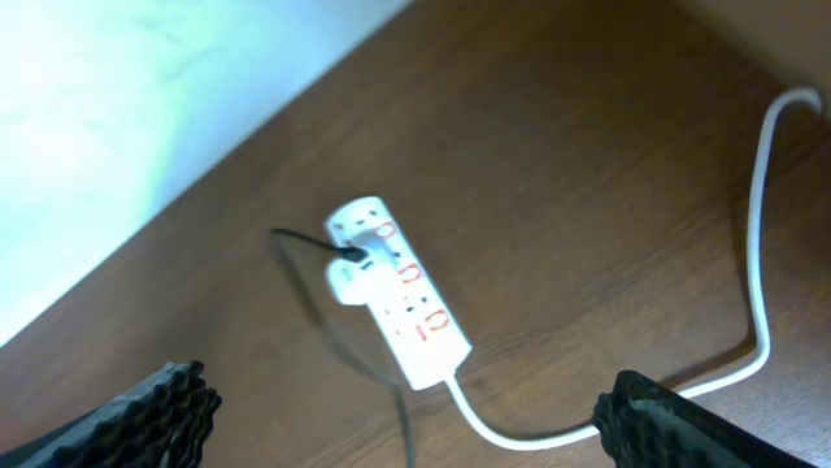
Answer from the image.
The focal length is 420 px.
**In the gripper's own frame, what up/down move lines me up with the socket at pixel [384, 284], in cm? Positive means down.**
15.2

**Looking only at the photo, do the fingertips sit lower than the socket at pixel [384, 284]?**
yes

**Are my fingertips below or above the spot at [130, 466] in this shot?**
above

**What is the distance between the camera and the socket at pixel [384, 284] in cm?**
42.5

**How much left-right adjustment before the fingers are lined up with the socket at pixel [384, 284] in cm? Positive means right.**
-2.9

